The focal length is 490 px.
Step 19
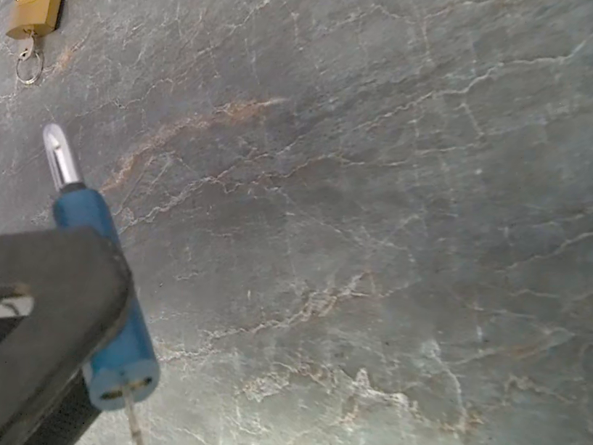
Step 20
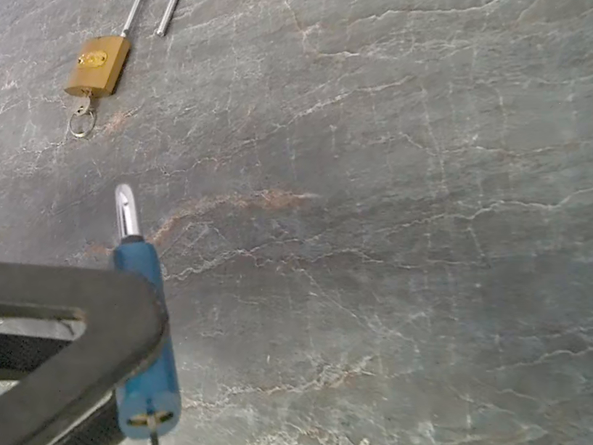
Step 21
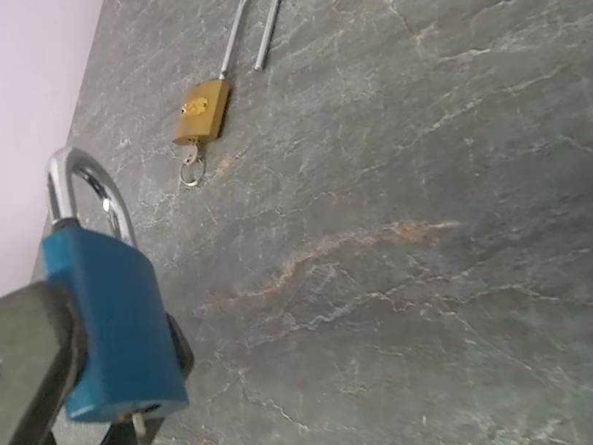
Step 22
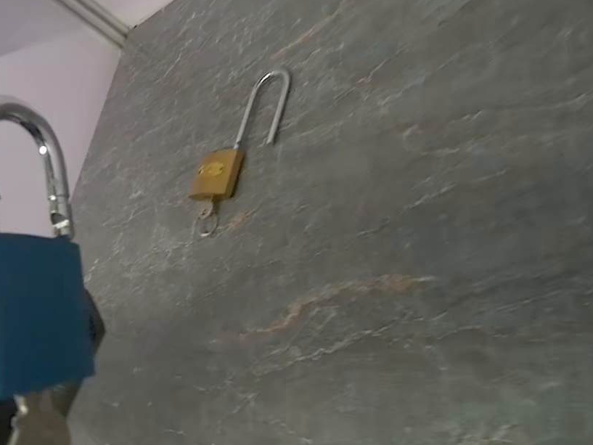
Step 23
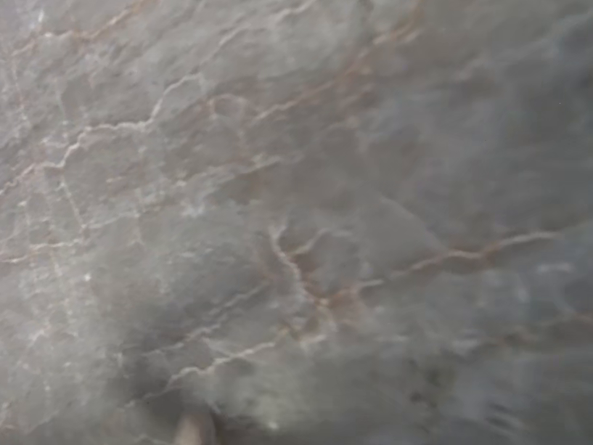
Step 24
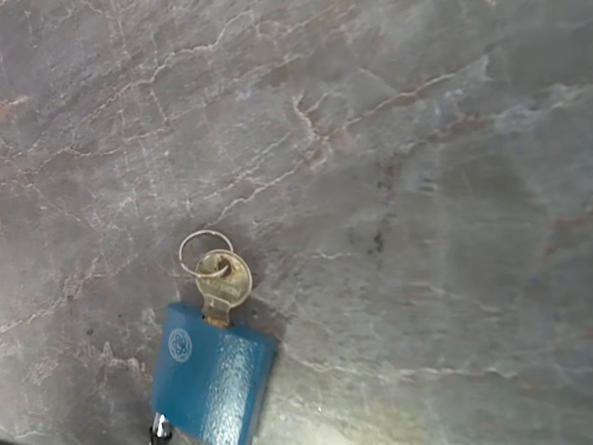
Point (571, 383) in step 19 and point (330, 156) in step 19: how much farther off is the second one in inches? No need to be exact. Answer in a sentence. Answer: Point (330, 156) in step 19 is 2 in farther back.
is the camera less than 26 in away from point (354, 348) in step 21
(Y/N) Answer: Y
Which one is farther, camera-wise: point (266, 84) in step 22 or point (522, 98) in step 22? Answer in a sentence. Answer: I think point (266, 84) in step 22.
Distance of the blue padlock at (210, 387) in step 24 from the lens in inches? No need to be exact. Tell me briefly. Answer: Approximately 6 in.
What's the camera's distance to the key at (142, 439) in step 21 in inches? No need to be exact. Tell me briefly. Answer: Somewhere near 4 in.
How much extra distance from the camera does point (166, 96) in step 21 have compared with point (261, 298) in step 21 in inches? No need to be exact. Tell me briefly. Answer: About 6 in.
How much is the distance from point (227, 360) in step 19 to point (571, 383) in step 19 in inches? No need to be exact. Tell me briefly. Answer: Around 5 in.
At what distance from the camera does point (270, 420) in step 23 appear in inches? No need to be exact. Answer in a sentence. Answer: The camera is 4 in from point (270, 420) in step 23.
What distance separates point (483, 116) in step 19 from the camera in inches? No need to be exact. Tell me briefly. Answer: Around 7 in.
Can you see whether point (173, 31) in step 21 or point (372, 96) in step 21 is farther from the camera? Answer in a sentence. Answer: My answer is point (173, 31) in step 21.
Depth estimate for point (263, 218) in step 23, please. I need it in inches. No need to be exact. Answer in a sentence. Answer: I'd say 4 in.
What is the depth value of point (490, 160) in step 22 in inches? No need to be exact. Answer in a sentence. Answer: I'd estimate 13 in.
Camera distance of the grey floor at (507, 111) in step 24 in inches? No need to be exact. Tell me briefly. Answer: 6 in or so.
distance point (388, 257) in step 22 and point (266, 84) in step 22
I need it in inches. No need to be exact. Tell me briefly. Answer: ~9 in
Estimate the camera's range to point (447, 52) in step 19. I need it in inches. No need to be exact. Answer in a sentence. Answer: I'd say 8 in.
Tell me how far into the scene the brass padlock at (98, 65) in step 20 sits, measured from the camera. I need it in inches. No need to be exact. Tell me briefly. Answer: Somewhere near 15 in.
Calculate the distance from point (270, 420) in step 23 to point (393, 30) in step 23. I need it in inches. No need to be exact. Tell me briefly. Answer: Close to 3 in.
